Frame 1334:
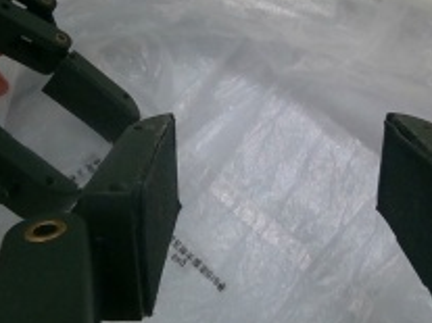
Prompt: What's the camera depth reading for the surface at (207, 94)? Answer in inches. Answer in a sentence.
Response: Measured from the camera, the surface at (207, 94) is 8.4 inches away.

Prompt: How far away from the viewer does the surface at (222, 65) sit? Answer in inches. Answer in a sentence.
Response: Along the camera's viewing axis, the surface at (222, 65) is 8.6 inches out.

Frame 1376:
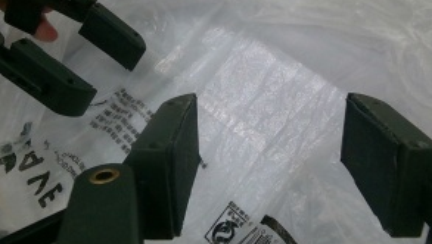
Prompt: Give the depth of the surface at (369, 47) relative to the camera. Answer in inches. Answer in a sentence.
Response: Measured from the camera, the surface at (369, 47) is 6.5 inches away.

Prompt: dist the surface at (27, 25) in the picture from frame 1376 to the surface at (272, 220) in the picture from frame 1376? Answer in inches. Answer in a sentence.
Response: Going straight from the surface at (27, 25) in the picture from frame 1376 to the surface at (272, 220) in the picture from frame 1376 covers 7.3 inches.

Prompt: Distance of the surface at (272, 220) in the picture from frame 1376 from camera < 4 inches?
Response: No

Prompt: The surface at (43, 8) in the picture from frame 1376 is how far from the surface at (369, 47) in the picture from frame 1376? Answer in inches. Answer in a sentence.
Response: The straight-line distance between the surface at (369, 47) in the picture from frame 1376 and the surface at (43, 8) in the picture from frame 1376 is 7.5 inches.

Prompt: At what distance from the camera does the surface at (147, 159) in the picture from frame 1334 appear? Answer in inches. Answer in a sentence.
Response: Judging by eye, the surface at (147, 159) in the picture from frame 1334 is 3.3 inches from the camera.

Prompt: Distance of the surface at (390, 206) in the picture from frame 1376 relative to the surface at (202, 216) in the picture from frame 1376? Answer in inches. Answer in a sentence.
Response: From the surface at (202, 216) in the picture from frame 1376 to the surface at (390, 206) in the picture from frame 1376 it is 4.2 inches.

